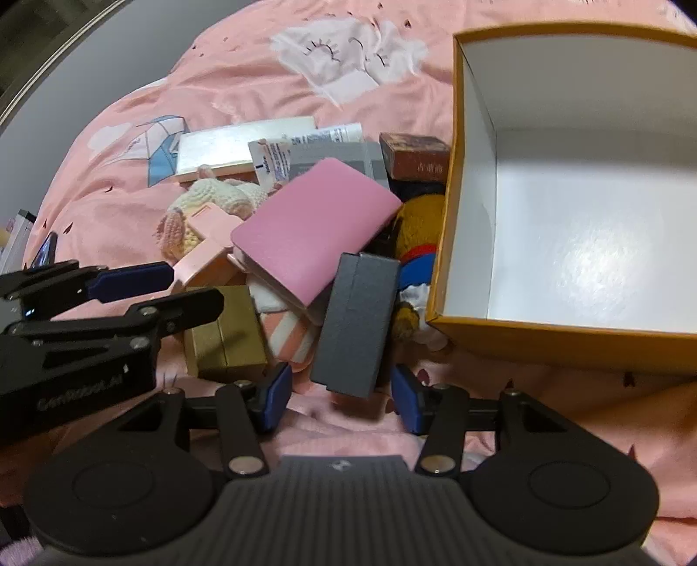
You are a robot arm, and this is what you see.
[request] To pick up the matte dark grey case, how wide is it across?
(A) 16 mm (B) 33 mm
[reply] B
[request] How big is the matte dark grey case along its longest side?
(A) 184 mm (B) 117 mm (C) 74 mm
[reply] C
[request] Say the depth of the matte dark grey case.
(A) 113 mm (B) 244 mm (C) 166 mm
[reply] C
